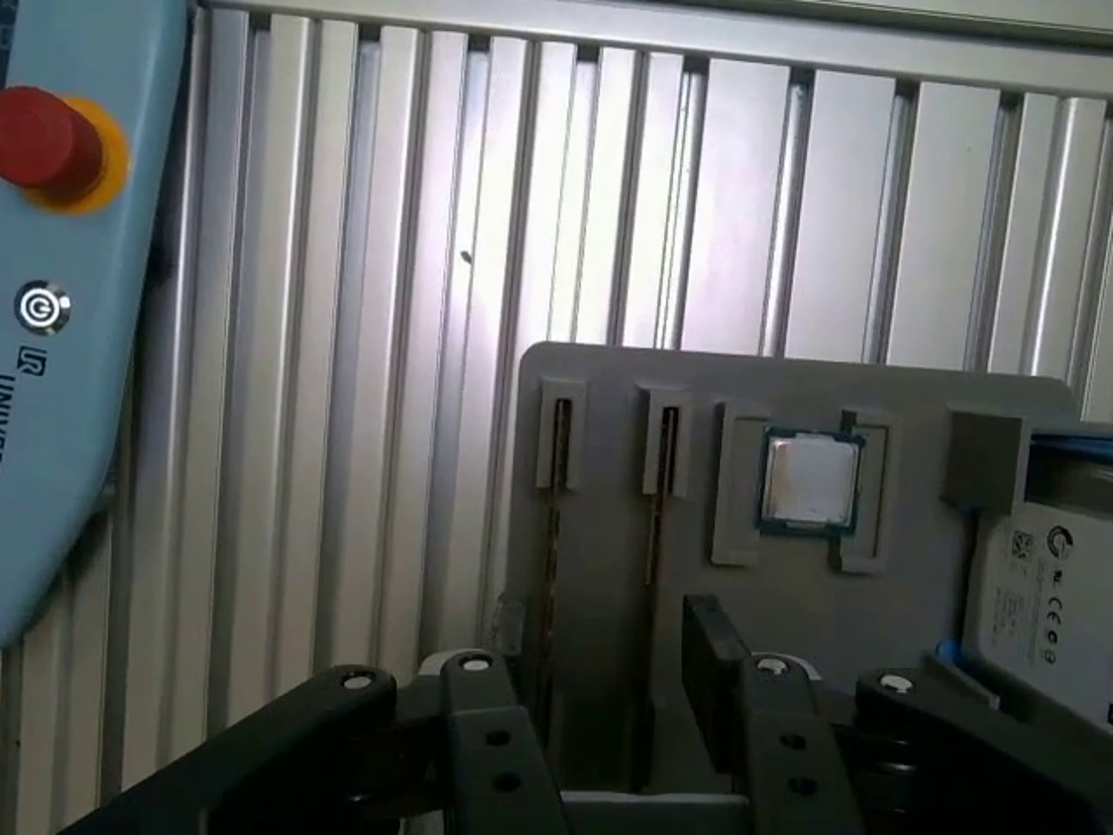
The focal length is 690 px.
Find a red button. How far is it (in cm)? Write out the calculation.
Location: (53, 152)
Opposite edges: (51, 94), (51, 195)
Size in the image = 195 - 94 = 101 px
True size ≈ 2.8 cm
Depth = focal length * true size / size in the image = 690 * 2.8 / 101 = 19.1 cm
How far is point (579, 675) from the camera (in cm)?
25.7
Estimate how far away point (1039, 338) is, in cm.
25.8
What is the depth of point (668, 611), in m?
0.25
